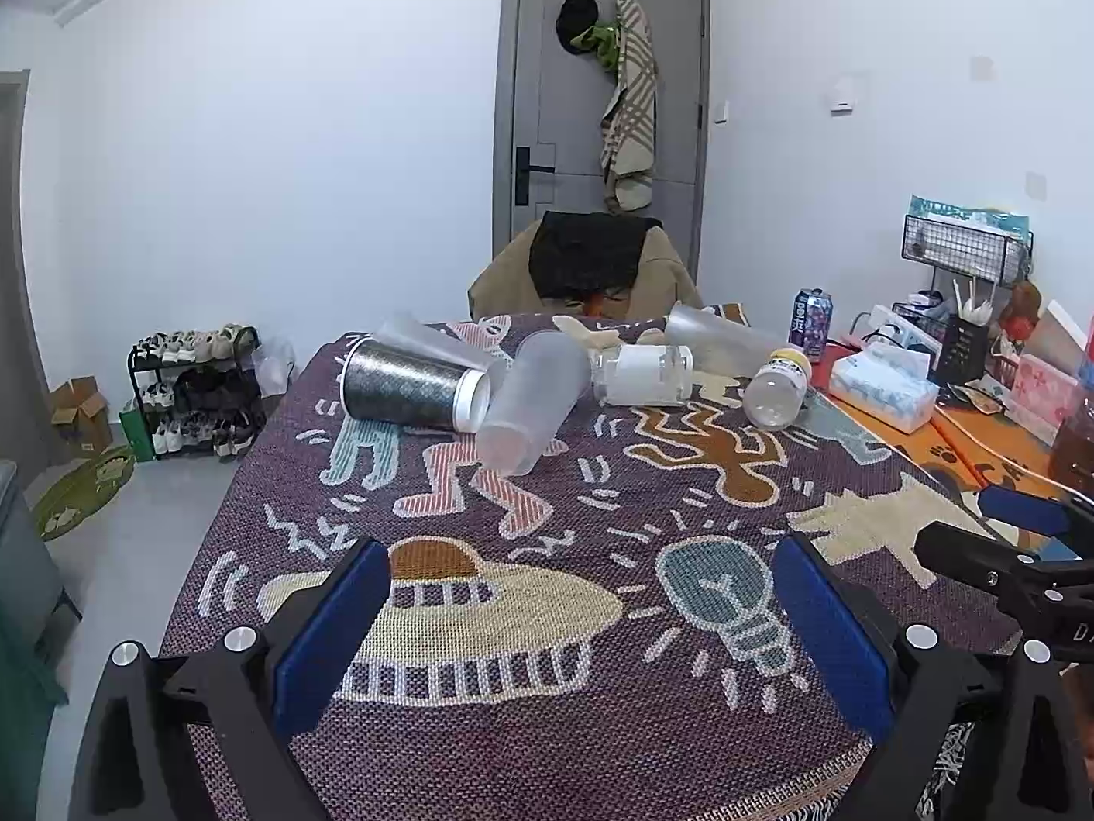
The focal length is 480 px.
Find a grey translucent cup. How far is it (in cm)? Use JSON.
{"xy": [715, 338], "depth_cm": 61.0}
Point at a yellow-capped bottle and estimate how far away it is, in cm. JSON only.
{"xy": [777, 388], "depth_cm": 47.8}
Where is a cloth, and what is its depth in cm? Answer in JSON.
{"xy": [579, 722], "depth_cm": 20.3}
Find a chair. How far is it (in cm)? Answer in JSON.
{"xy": [587, 272], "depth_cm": 114.6}
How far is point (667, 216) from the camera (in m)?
1.907
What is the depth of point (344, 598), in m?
0.084
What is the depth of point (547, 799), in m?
0.160
